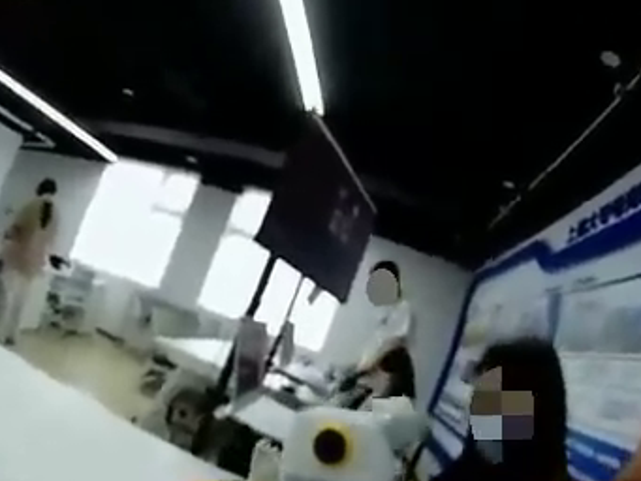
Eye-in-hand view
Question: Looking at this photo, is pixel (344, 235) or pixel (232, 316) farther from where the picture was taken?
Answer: Pixel (232, 316)

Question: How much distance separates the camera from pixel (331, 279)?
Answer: Approximately 1.23 meters

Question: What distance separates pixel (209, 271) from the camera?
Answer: Approximately 4.69 meters

